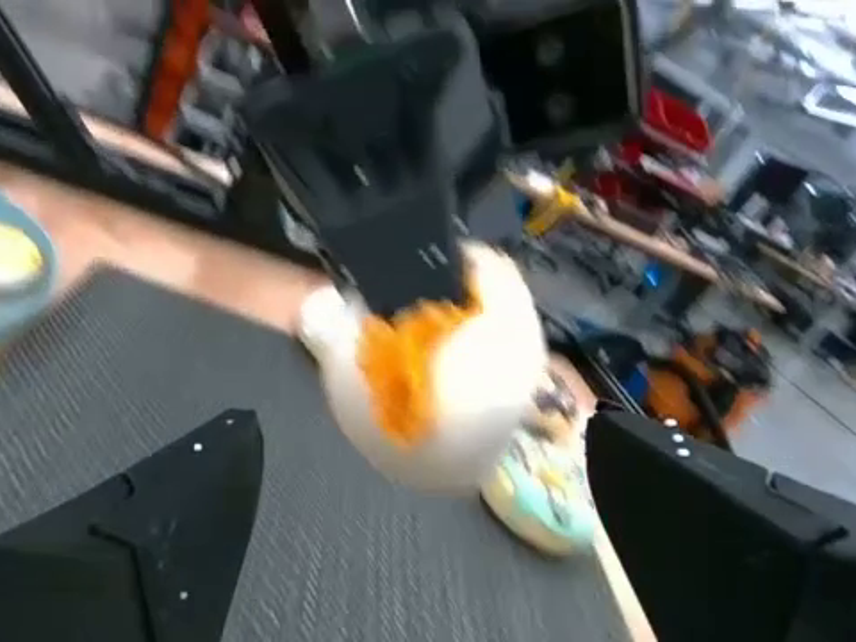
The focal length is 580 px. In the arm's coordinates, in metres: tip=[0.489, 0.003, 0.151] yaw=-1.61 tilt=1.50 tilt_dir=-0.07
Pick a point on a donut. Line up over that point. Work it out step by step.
Donut: pixel (430, 386)
Spot straight below the gripper: (424, 422)
Gap right in the picture: about -0.003 m
Gap up in the picture: about -0.001 m
Picture right, in the arm's axes = (cos(yaw), sin(yaw)) = (cos(-1.61), sin(-1.61)) = (-0.039, -0.999)
Picture up, in the arm's axes = (-sin(yaw), cos(yaw)) = (0.999, -0.039)
Move = gap right * picture right + gap up * picture up = -0.003 * (-0.039, -0.999) + (-0.001) * (0.999, -0.039) = (-0.001, 0.003) m
New position = tip + move = (0.489, 0.003) + (-0.001, 0.003) = (0.488, 0.006) m
Distance to move = sqrt((-0.001)^2 + 0.003^2) = 0.003 m
Lined up before moving (within 0.02 m)? 0.003 < 0.02, so yes
